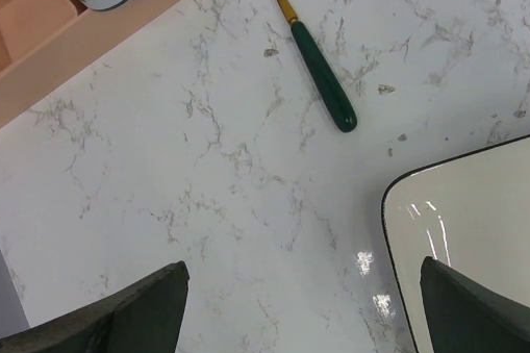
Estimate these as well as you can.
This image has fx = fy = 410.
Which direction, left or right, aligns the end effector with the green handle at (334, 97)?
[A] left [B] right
[B]
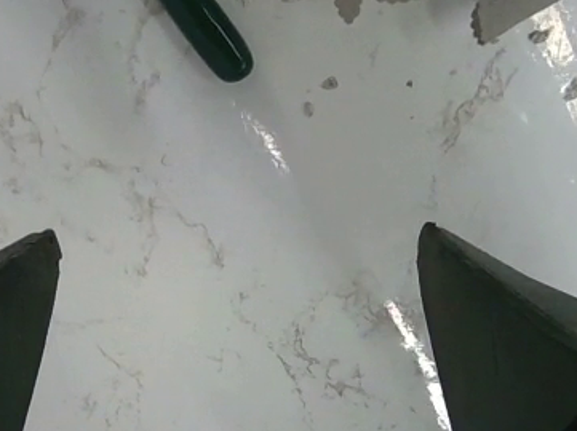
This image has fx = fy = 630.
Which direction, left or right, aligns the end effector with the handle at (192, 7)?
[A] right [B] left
[B]
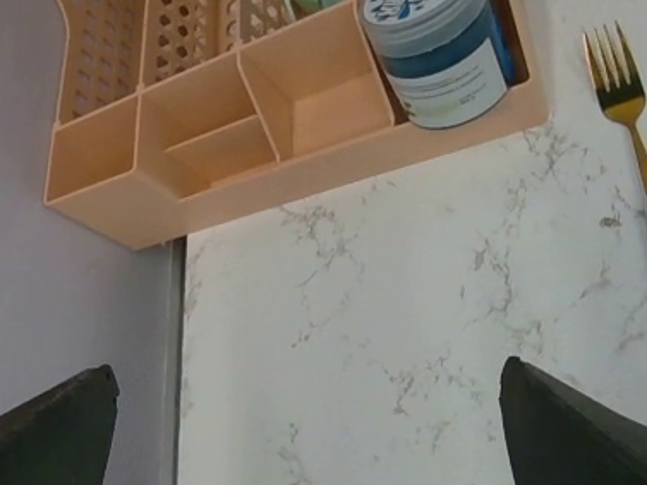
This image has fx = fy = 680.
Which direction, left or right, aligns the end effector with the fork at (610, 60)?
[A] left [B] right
[B]
